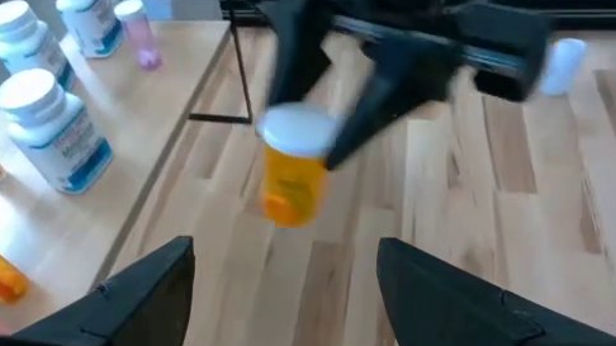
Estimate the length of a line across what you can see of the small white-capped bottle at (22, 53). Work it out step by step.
Physical span ≈ 5.0 cm
Endpoints: (5, 64), (52, 35)
Span in pixels = √((52 - 5)² + (64 - 35)²) = 55 px
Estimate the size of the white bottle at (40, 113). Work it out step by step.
Physical span ≈ 9.1 cm
Endpoints: (10, 78), (96, 178)
Span in pixels = √((96 - 10)² + (178 - 78)²) = 132 px
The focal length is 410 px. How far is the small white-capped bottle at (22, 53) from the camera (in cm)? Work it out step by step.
Distance = focal length × physical span / span in pixels = 410 × 5.0 / 55 = 37.3 cm
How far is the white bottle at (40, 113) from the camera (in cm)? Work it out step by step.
Distance = focal length × physical span / span in pixels = 410 × 9.1 / 132 = 28.3 cm
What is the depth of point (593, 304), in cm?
35.0
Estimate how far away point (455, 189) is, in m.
0.44
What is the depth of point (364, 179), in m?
0.47
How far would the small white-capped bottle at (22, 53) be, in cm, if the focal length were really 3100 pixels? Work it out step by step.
Distance = focal length × physical span / span in pixels = 3100 × 5.0 / 55 = 281.8 cm
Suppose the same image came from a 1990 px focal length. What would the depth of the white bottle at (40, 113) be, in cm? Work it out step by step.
Distance = focal length × physical span / span in pixels = 1990 × 9.1 / 132 = 137.2 cm
